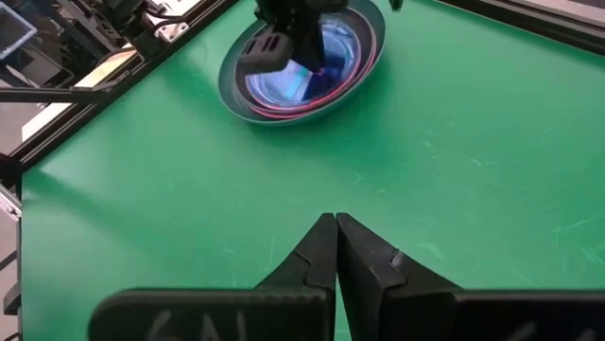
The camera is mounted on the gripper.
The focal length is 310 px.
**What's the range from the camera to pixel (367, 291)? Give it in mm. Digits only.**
69

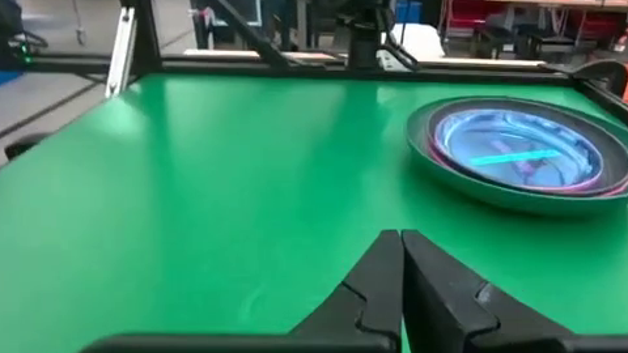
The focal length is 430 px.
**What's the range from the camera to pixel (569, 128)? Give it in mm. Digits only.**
439

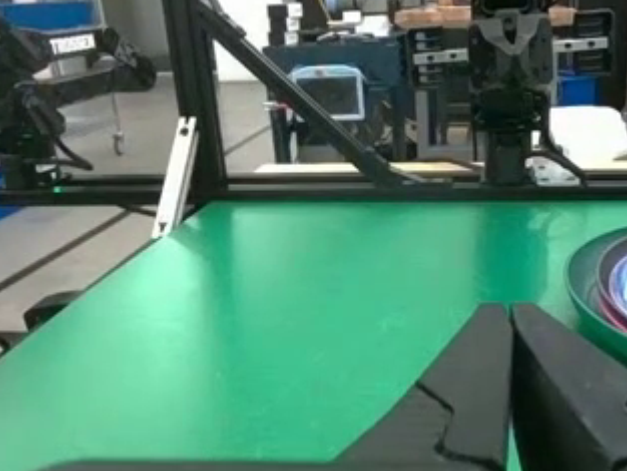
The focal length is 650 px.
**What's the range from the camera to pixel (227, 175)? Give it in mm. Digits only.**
833

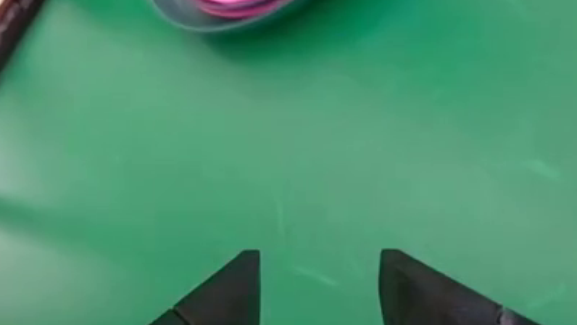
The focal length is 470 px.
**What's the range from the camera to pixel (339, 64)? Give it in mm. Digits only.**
351

